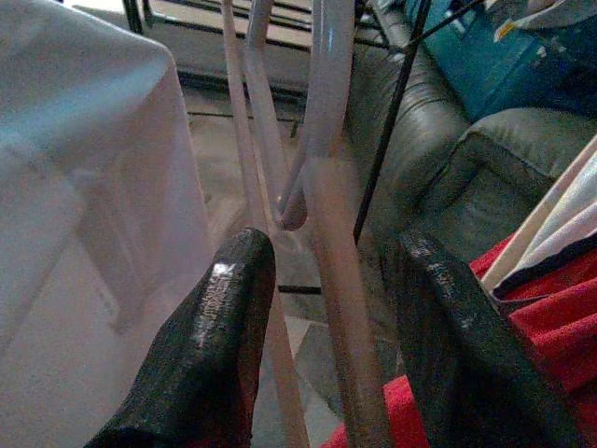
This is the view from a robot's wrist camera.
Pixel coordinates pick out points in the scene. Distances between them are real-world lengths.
Distance (the spot at 568,34, the spot at 162,91) ... 62.6 cm
farther target (the spot at 162,91, the spot at 530,69) ... the spot at 530,69
the spot at 307,195 distance from lens ... 10.9 cm
